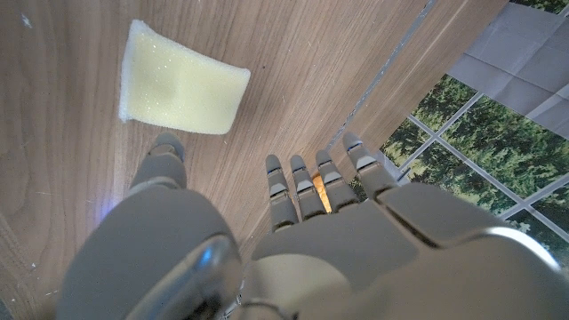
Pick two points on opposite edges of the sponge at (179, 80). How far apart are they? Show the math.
Physical span ≈ 7.7 cm
Edge pixels: (161, 126), (191, 50)
Span in the image = sqrt((191 - 161)^2 + (126 - 50)^2) = 82 px
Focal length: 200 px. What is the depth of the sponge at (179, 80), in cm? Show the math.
Distance from the camera = focal length * physical span / span in the image = 200 * 7.7 / 82 = 18.8 cm
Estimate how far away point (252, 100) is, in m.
0.247
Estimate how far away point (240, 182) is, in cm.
35.1
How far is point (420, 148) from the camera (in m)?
0.521
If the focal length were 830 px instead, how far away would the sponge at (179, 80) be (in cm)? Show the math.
Distance from the camera = focal length * physical span / span in the image = 830 * 7.7 / 82 = 77.9 cm
